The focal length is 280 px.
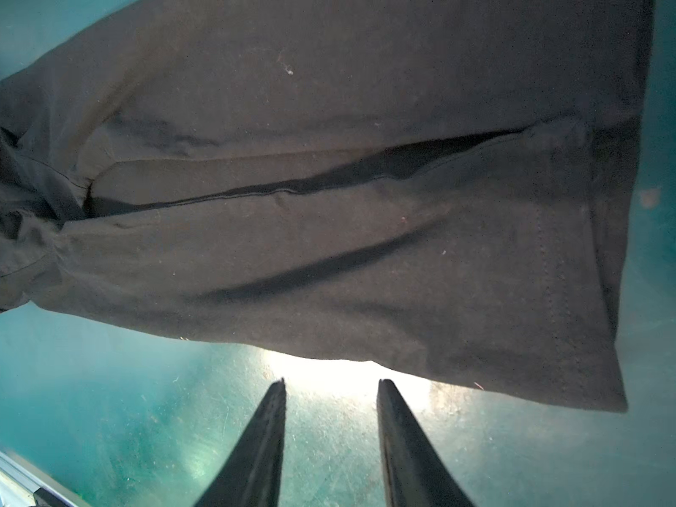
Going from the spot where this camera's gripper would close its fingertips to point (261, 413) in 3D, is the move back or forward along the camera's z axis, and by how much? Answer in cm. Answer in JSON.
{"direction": "back", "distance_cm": 1.9}

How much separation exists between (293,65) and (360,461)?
9.83 inches

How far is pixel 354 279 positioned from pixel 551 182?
10.8 centimetres

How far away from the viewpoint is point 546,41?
12.0cm

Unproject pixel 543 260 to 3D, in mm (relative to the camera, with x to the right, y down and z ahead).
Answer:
(98, 2, 140)

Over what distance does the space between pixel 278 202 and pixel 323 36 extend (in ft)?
0.300

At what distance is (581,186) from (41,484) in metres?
0.802

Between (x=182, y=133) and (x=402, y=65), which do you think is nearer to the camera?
(x=402, y=65)

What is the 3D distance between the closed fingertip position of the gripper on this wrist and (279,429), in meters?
0.017

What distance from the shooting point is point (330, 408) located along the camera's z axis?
0.688ft

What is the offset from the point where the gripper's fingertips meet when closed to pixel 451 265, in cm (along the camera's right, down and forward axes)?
(6.5, -4.0, 5.8)

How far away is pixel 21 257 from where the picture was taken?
0.970 feet

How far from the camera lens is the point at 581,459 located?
158 mm

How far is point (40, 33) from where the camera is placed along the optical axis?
0.234m

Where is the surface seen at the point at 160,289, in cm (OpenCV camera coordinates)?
(-15.8, 2.9, 24.8)

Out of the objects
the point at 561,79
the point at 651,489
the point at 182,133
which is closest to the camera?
the point at 561,79

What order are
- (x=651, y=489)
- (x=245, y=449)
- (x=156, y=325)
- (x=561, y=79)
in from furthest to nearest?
(x=156, y=325) → (x=651, y=489) → (x=561, y=79) → (x=245, y=449)

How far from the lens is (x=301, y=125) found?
16.5cm

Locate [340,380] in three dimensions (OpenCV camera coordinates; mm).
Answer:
(1, 81, 201)

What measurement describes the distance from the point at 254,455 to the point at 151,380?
29.1 cm

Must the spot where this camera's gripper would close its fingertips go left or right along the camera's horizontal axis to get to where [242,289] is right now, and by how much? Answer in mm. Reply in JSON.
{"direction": "left", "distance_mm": 67}

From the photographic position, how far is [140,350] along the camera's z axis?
0.283 meters

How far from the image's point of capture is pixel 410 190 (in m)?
0.153

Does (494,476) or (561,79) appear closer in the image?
(561,79)

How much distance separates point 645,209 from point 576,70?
62mm

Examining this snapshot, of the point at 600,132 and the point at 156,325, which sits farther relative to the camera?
the point at 156,325

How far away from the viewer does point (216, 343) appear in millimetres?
234
